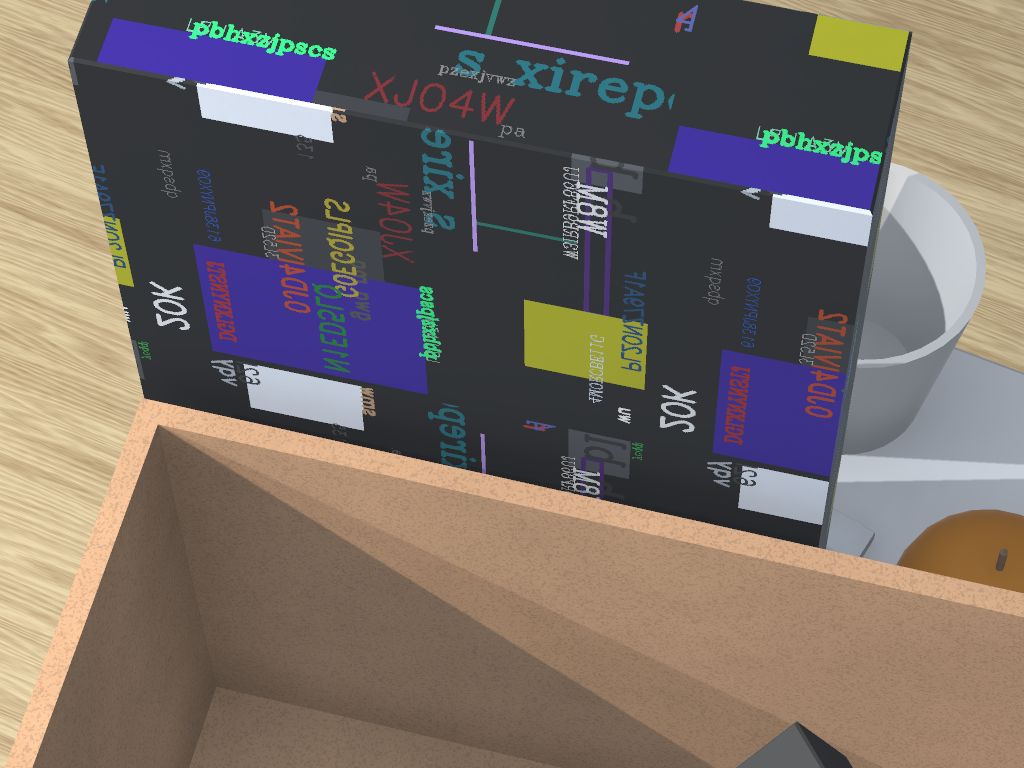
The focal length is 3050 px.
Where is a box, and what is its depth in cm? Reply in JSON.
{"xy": [507, 232], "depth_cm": 73.2}
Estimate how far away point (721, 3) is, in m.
0.720
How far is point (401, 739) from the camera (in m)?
0.955
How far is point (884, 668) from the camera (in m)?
0.835
